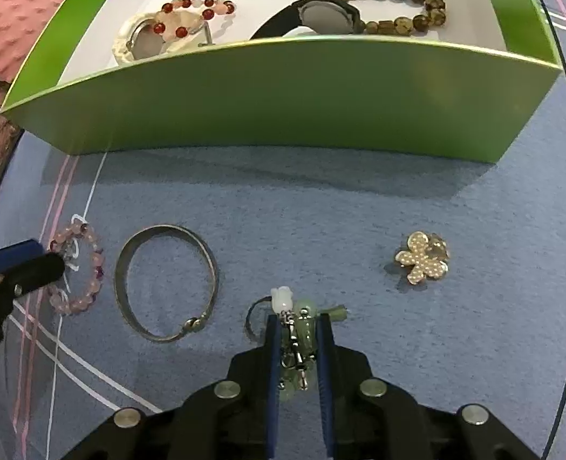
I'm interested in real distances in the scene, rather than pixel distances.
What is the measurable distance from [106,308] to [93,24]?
0.212 meters

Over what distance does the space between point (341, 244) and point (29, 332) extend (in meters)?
0.223

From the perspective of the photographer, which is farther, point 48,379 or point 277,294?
point 48,379

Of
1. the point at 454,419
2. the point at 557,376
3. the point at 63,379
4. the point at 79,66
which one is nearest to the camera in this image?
the point at 454,419

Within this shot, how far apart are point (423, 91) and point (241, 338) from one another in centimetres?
12.5

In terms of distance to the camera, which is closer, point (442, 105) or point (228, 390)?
point (228, 390)

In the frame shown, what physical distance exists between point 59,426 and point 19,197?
185 millimetres

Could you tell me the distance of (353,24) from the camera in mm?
148

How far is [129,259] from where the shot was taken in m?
0.169

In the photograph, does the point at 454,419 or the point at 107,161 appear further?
the point at 107,161

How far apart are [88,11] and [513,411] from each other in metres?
0.365

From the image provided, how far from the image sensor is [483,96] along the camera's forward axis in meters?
0.092

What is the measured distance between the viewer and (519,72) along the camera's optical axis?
0.245ft

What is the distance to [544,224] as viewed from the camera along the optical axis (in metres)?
0.121

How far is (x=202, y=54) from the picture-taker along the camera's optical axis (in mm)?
98

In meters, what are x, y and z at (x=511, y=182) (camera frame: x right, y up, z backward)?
(0.108, 0.024, -0.130)

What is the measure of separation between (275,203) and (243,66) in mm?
69

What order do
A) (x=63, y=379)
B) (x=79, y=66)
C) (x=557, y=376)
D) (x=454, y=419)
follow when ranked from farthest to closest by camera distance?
(x=79, y=66) > (x=63, y=379) > (x=557, y=376) > (x=454, y=419)

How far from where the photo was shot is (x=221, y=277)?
15.3 centimetres

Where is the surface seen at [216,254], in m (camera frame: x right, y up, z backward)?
(-0.032, -0.011, -0.157)

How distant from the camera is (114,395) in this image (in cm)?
15.2

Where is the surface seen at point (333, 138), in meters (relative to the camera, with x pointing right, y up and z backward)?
(0.023, 0.041, -0.145)

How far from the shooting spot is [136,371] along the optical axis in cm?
15.2
